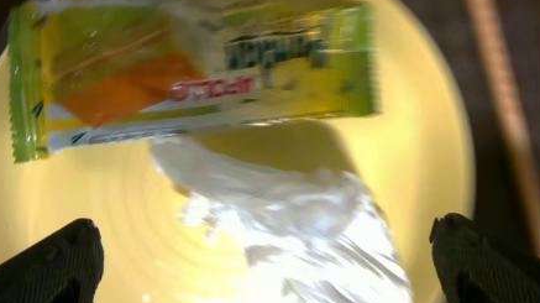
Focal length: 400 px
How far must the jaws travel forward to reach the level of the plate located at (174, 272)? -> 0.042 meters.
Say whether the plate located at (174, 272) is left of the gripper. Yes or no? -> Yes.
